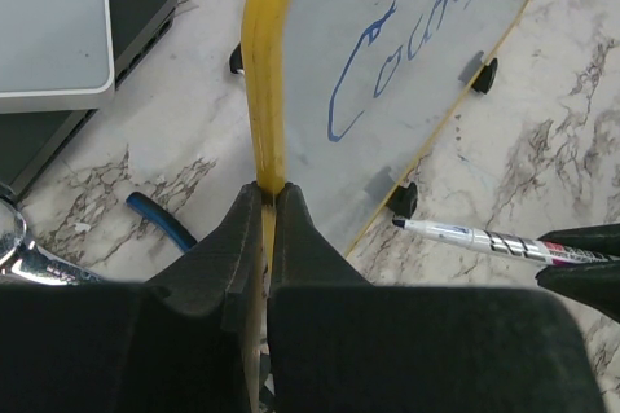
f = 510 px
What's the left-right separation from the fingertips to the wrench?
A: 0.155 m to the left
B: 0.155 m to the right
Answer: A
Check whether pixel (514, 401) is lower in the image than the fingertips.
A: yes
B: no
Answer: A
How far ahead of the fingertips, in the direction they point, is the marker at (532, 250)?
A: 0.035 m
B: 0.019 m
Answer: B
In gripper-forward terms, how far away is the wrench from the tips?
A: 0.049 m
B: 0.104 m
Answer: A
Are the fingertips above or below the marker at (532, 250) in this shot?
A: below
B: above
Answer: B
